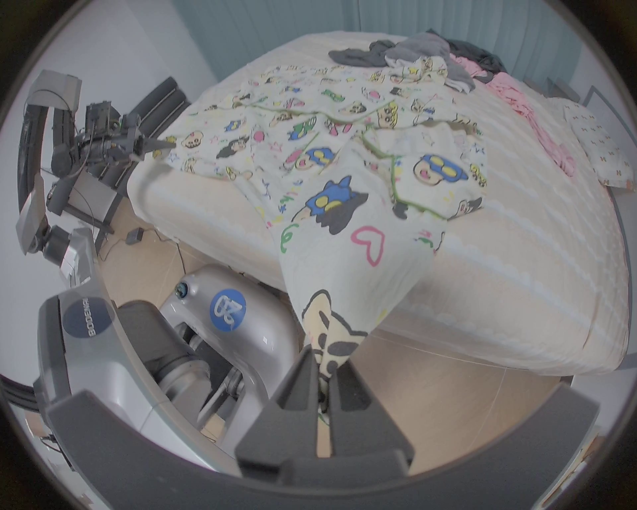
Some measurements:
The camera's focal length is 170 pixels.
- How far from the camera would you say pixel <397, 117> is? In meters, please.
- 0.21 m.
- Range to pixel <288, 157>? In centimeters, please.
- 21 cm.
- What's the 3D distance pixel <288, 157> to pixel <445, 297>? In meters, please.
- 0.24 m.
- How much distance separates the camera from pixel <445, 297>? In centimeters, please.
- 14 cm.
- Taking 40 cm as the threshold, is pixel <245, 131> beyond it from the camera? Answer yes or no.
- No.
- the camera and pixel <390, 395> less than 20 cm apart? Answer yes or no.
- No.
